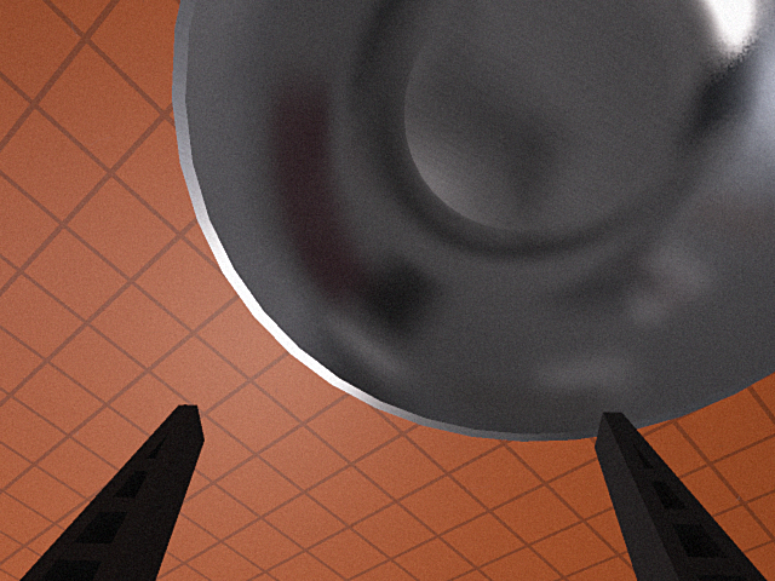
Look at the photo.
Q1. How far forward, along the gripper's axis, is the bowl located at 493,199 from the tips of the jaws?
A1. 0.067 metres

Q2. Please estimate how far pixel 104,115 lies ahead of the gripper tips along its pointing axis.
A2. 0.078 metres

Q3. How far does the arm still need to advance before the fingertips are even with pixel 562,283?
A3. 0.062 metres

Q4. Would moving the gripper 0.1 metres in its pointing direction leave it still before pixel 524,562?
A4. no

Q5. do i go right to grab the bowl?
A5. yes

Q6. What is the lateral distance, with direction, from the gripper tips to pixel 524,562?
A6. 0.057 metres to the right

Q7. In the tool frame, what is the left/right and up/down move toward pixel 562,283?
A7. 0.050 metres to the right / 0.001 metres up

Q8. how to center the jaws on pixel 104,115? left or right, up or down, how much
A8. 0.088 metres to the left / 0.048 metres up

